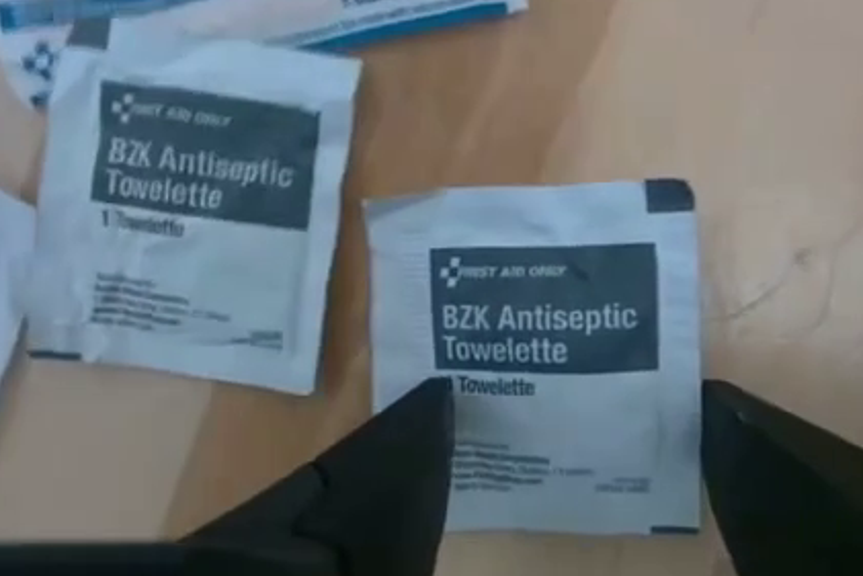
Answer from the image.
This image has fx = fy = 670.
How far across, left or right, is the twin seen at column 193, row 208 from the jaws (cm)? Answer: About 5.9 cm to the left.
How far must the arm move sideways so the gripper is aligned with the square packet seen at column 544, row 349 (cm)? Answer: Something like 0.6 cm to the left.
